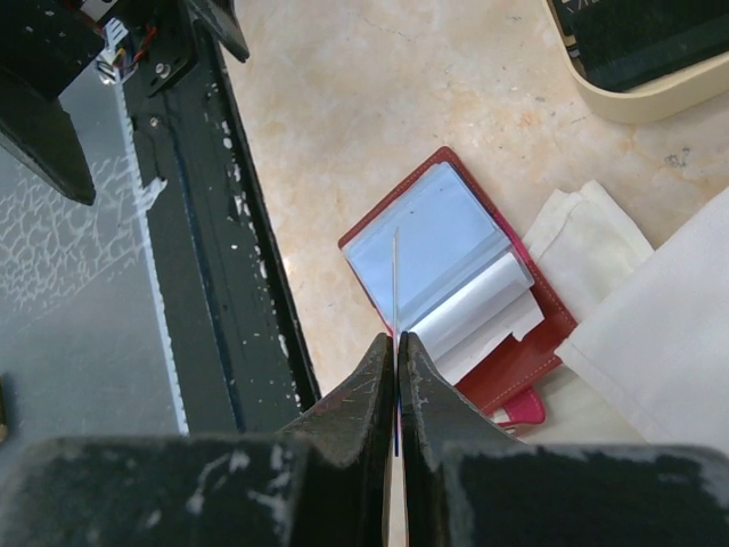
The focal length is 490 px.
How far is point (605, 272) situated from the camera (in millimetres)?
258

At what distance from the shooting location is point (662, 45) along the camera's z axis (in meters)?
0.250

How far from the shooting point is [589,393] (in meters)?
0.251

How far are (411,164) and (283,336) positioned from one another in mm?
160

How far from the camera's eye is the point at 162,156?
48.2 cm

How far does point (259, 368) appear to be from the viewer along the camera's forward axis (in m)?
0.387

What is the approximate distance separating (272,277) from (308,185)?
78mm

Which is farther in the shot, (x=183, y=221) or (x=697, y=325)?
(x=183, y=221)

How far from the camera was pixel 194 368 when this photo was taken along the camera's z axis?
0.420m

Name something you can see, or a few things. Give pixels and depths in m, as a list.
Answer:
- open holder [445,246]: 0.305 m

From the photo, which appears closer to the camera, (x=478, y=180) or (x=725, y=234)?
(x=725, y=234)

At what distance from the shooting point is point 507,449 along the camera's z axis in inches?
1.29

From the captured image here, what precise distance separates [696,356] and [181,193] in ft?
1.367

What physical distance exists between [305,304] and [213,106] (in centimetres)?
21.6

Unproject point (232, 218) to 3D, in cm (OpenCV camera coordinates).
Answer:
(-10.9, -4.6, 42.6)

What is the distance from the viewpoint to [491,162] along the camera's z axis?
0.305m

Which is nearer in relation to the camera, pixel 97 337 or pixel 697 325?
pixel 697 325

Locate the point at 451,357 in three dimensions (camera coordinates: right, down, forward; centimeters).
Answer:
(4.9, 4.7, 27.5)
